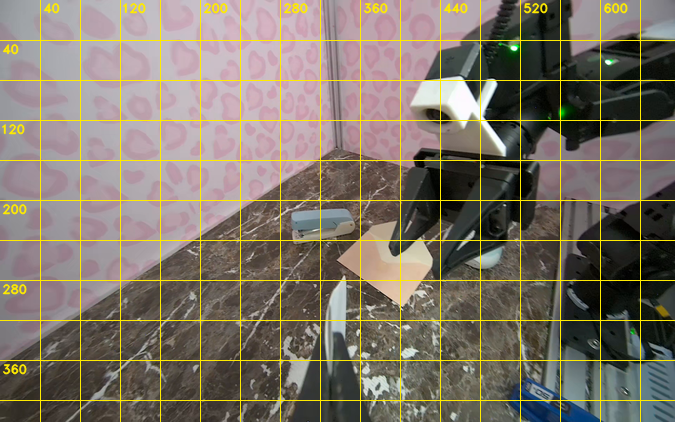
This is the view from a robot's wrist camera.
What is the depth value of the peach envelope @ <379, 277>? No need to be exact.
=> ~473 mm
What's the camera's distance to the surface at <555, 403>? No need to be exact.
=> ~276 mm
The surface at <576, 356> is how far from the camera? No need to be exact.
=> ~343 mm
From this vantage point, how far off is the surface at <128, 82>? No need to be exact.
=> ~462 mm
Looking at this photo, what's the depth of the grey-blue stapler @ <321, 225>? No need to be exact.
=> ~547 mm
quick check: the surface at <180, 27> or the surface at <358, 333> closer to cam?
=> the surface at <358, 333>
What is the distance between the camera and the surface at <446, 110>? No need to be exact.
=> ~152 mm
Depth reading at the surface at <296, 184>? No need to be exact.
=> ~777 mm
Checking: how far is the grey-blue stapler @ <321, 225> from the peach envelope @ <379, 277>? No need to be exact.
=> ~169 mm
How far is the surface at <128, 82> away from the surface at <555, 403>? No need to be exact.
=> ~814 mm
